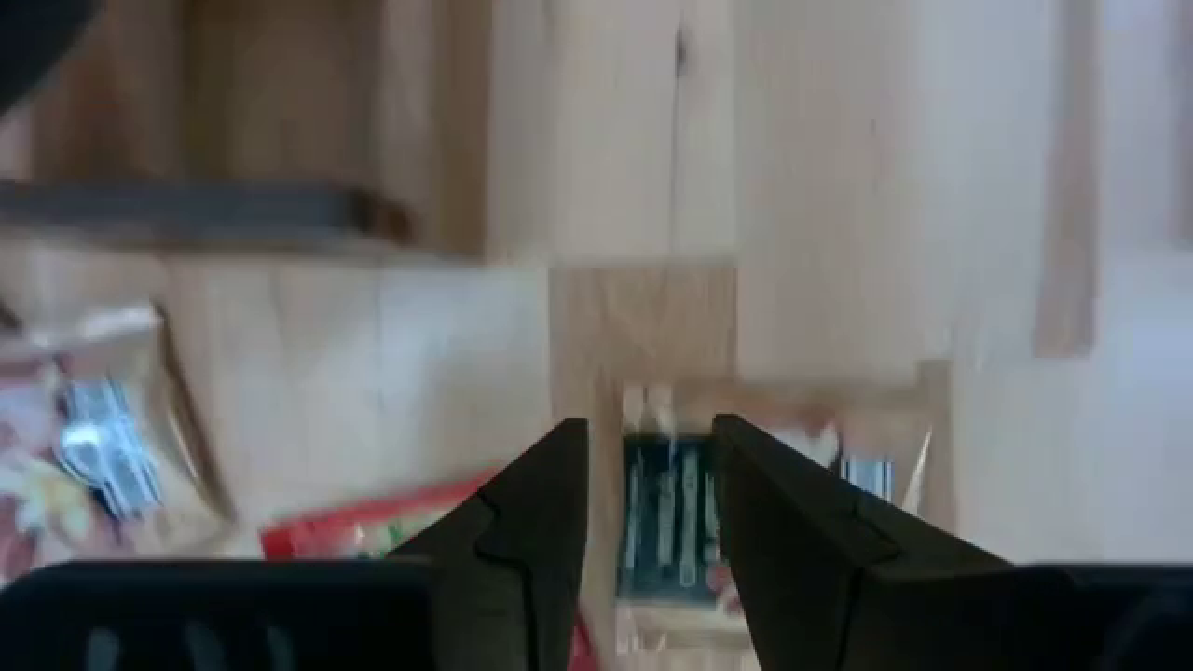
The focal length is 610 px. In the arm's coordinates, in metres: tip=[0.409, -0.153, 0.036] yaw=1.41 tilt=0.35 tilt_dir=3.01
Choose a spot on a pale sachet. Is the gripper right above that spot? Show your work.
Pale sachet: pixel (670, 526)
Where the gripper would land: (644, 420)
Offset right in the image ≈ 0.006 m
Offset up in the image ≈ -0.026 m
Image right, in the arm's axes = (cos(yaw), sin(yaw)) = (cos(1.41), sin(1.41)) = (0.160, 0.987)
Image up, in the arm's axes = (-sin(yaw), cos(yaw)) = (-0.987, 0.160)
Move = offset right × image right + offset up × image up = 0.006 × (0.160, 0.987) + (-0.026) × (-0.987, 0.160) = (0.027, 0.002) m
New position = tip + move = (0.409, -0.153) + (0.027, 0.002) = (0.436, -0.151) m
Length of the move = √(0.027² + 0.002²) = 0.027 m
Lined up (within 0.02 m)? 0.027 ≥ 0.02, so no
